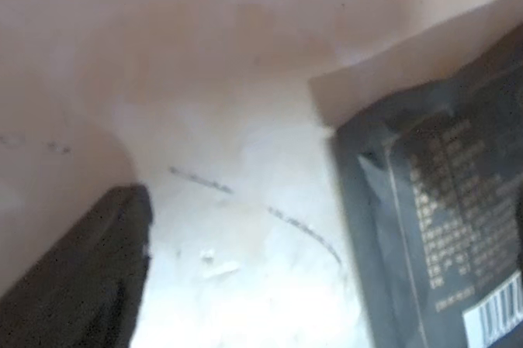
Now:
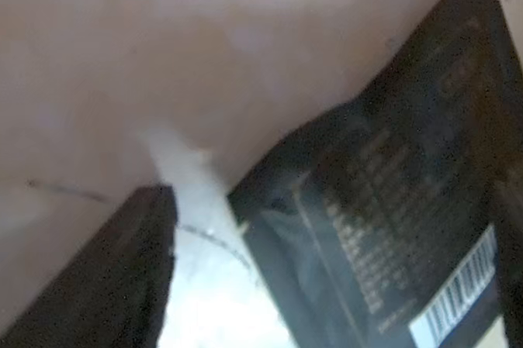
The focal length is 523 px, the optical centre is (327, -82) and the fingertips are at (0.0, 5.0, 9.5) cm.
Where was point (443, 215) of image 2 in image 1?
[505, 218]
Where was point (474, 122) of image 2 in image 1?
out of view
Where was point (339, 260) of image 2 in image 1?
[412, 225]
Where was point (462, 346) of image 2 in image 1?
out of view
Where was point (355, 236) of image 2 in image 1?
[430, 206]
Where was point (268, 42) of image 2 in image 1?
[366, 58]
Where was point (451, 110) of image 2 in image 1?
out of view
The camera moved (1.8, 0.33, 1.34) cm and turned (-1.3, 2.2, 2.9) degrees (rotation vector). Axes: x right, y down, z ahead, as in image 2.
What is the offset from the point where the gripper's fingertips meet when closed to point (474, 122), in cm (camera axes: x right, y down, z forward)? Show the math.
Match in image 1: out of view, so can't triangulate
Depth by eye ≈ 12.9 cm
Right of the camera ≈ 3.6 cm
Down from the camera ≈ 4.7 cm
Offset = (right, down, depth) − fingertips = (3.6, 4.7, 12.9) − (0.0, 5.0, 9.5) = (3.6, -0.3, 3.4) cm
Would the fingertips close on that exact spot? no
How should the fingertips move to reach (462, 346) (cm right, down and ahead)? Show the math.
Match in image 1: out of view, so can't triangulate
Depth by eye ≈ 13.2 cm
Right of the camera ≈ 3.4 cm
Down from the camera ≈ 10.1 cm
Offset = (right, down, depth) − fingertips = (3.4, 10.1, 13.2) − (0.0, 5.0, 9.5) = (3.4, 5.1, 3.7) cm
Would the fingertips close on that exact spot? no
